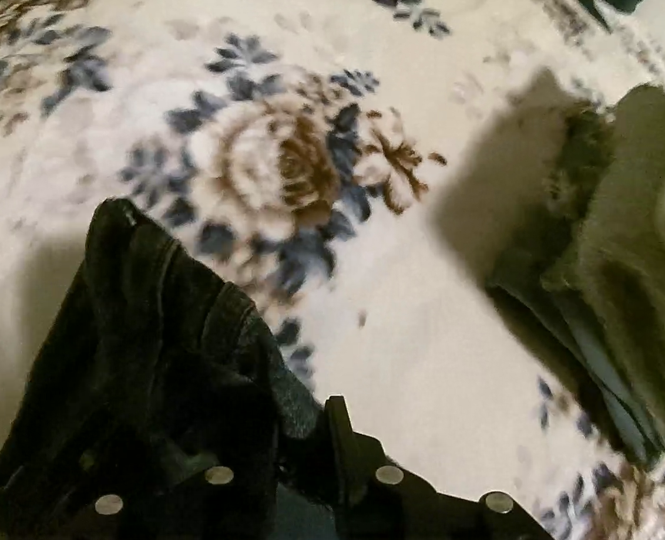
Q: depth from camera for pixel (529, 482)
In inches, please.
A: Roughly 9.6 inches.
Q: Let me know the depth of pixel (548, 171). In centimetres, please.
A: Pixel (548, 171) sits about 32.9 centimetres away.
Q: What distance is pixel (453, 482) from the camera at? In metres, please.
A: Its depth is about 0.227 metres.
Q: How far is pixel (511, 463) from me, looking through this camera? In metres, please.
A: 0.243 metres, roughly.
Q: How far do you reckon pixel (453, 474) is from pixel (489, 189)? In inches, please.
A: About 9.6 inches, straight-line.
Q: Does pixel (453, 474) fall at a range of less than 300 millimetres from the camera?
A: Yes.
